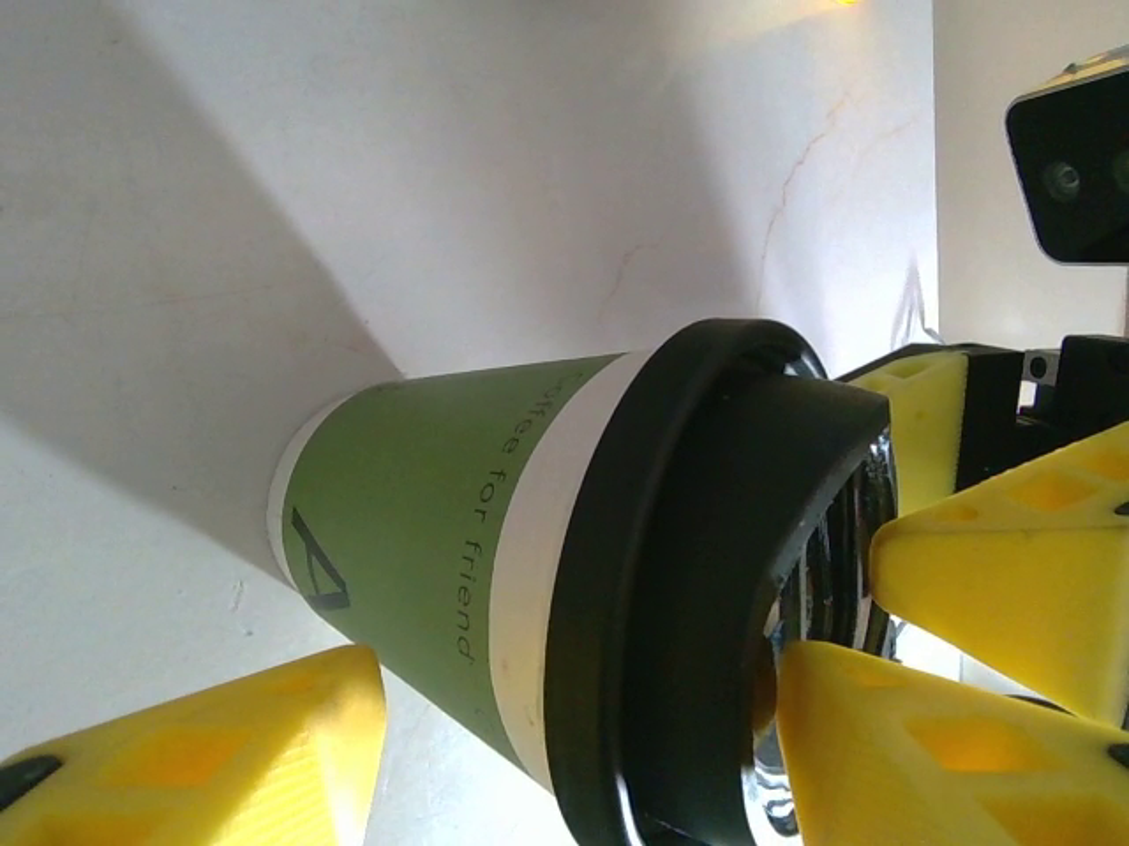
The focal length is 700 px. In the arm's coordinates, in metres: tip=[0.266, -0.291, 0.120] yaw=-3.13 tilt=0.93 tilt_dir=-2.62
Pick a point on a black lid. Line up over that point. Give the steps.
Black lid: pixel (706, 582)
Going straight down, the gripper lands at: (577, 680)
Error right in the image ≈ 0.001 m
Error up in the image ≈ 0.017 m
Image right, in the arm's axes = (cos(yaw), sin(yaw)) = (cos(-3.13), sin(-3.13)) = (-1.000, -0.012)
Image up, in the arm's axes = (-sin(yaw), cos(yaw)) = (0.012, -1.000)
Move = error right × image right + error up × image up = 0.001 × (-1.000, -0.012) + 0.017 × (0.012, -1.000) = (-0.001, -0.017) m
Target = tip + move = (0.266, -0.291) + (-0.001, -0.017) = (0.265, -0.308) m
Distance to move = √((-0.001)² + (-0.017)²) = 0.017 m
Lined up already (within 0.02 m)? 0.017 < 0.02, so yes
